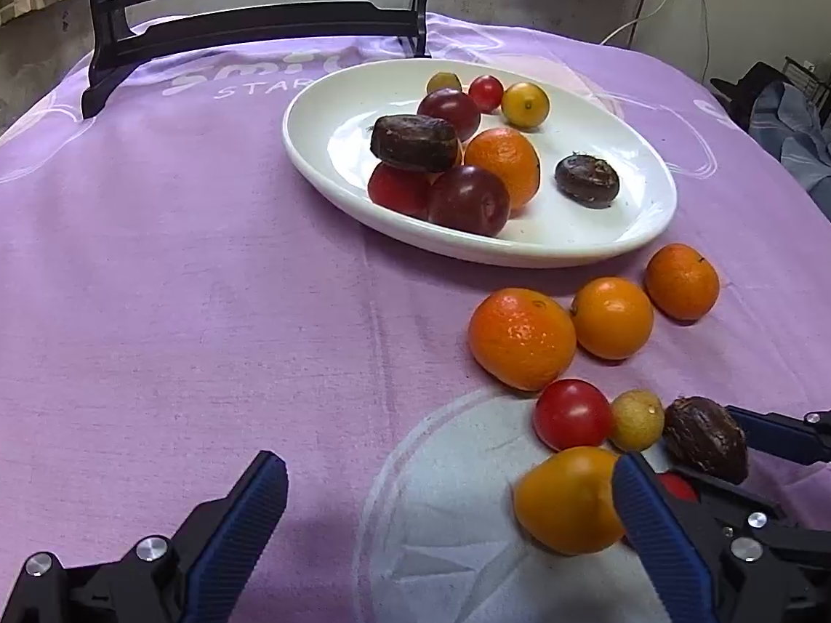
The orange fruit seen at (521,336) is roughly 4.2 centimeters across.
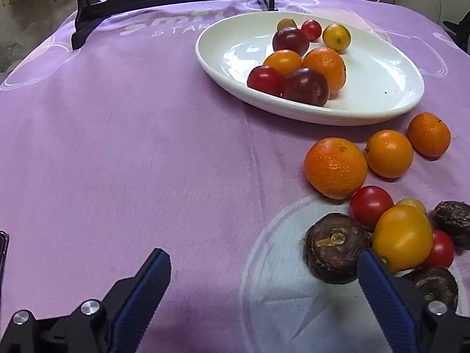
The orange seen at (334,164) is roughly 4.1 centimeters across.
